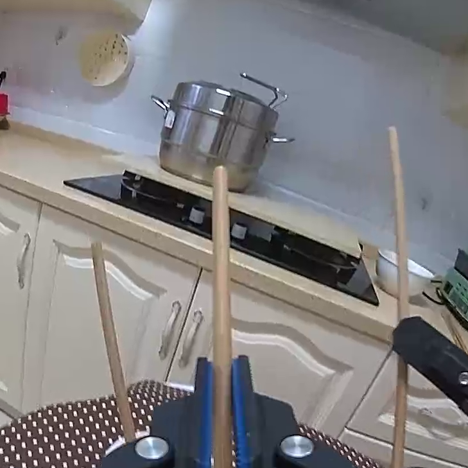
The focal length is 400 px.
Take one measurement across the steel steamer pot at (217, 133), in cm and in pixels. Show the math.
Physical span ≈ 29.4 cm
Opposite edges: (159, 143), (276, 129)
Span in the image = √((276 - 159)² + (143 - 129)²) = 118 px
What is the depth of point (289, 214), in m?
0.933
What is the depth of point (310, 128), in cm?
114.7
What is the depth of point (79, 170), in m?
1.025
